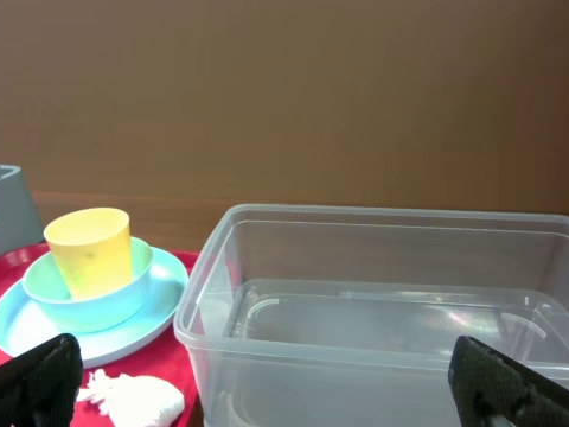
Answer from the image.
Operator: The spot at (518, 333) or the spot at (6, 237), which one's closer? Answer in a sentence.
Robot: Looking at the spot at (6, 237) and the spot at (518, 333), the camera sits closer to the spot at (518, 333).
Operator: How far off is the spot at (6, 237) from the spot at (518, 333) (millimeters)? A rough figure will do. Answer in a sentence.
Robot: The 3D distance between the spot at (518, 333) and the spot at (6, 237) comes to 569 mm.
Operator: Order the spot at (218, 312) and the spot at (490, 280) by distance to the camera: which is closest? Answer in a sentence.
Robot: Between the spot at (218, 312) and the spot at (490, 280), the one more in the foreground is the spot at (218, 312).
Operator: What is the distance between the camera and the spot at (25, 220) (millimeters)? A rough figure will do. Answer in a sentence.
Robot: Measured from the camera, the spot at (25, 220) is 480 mm away.
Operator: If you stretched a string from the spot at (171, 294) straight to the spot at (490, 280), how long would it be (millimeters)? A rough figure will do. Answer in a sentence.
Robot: A string stretched from the spot at (171, 294) to the spot at (490, 280) would measure 312 mm.
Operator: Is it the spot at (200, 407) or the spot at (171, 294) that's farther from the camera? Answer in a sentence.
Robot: Looking at the spot at (200, 407) and the spot at (171, 294), the one further back is the spot at (171, 294).
